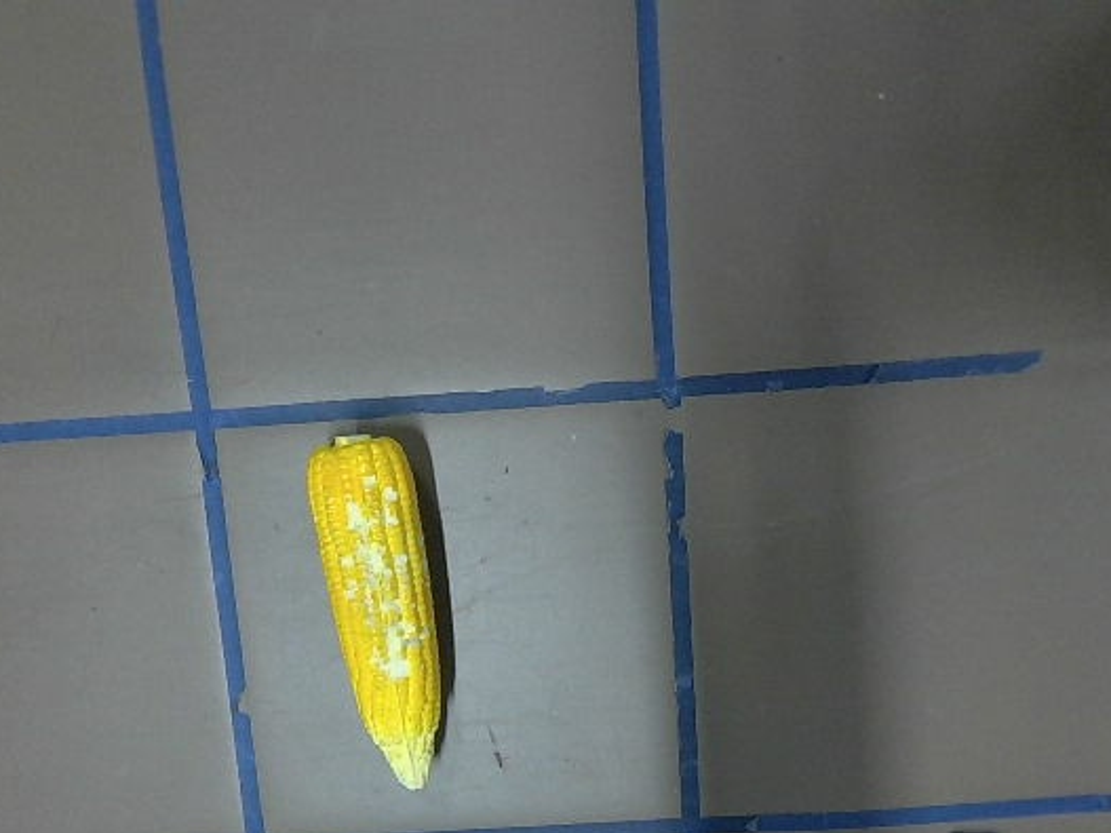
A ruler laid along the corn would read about 184 millimeters.
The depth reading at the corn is 458 millimeters.
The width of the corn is 46 millimeters.
